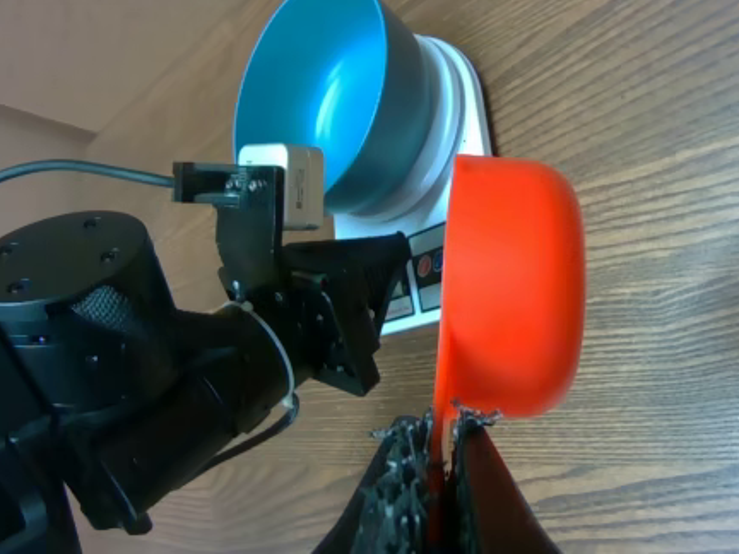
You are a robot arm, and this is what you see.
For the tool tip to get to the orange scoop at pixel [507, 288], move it 1.0 cm to the right, 2.4 cm up and 1.4 cm forward.
